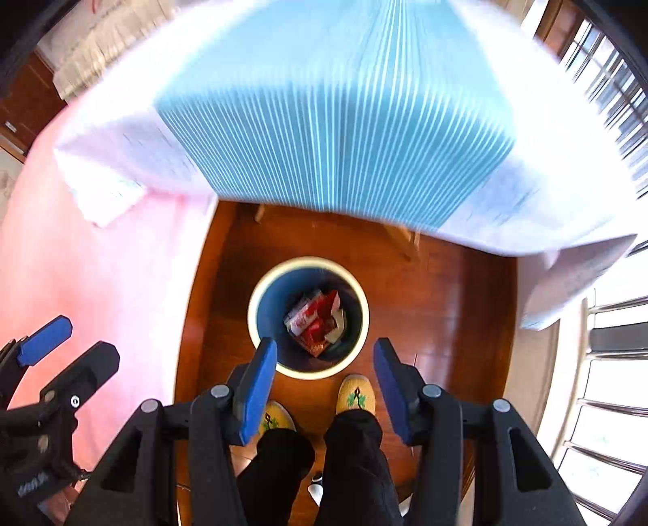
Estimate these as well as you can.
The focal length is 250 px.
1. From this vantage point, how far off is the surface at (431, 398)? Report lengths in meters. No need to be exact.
0.07 m.
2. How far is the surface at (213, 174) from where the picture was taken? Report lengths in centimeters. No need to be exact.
19 cm.
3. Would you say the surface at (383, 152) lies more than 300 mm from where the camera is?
No.
